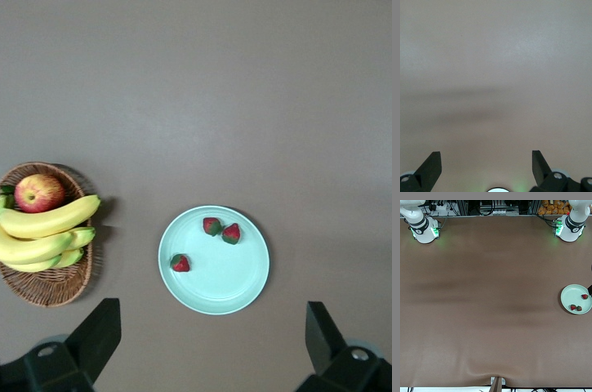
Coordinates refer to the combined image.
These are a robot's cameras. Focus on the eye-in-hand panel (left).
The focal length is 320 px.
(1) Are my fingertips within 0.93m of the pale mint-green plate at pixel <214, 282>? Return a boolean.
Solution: True
